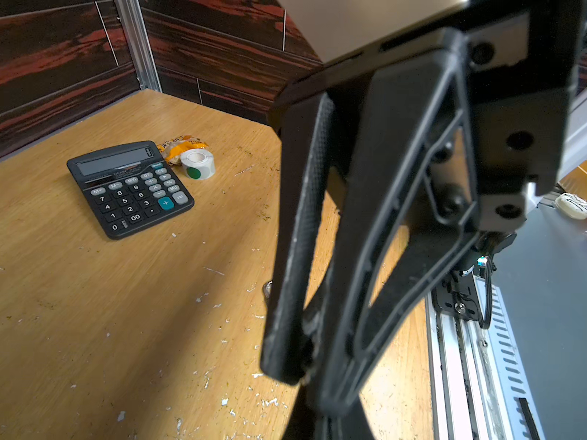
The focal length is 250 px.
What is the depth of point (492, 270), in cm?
42.6
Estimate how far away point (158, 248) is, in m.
0.348
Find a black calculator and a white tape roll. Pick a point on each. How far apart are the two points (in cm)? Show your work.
Black calculator: pixel (135, 194), depth ≈ 37.3 cm
White tape roll: pixel (198, 159), depth ≈ 44.1 cm
Difference across the image ≈ 9.0 cm
Depth difference = 44.1 − 37.3 = 6.8 cm
Straight-line distance = √(difference across the image² + depth difference²) = √(9.0² + 6.8²) = 11.3 cm
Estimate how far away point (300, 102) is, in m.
0.087
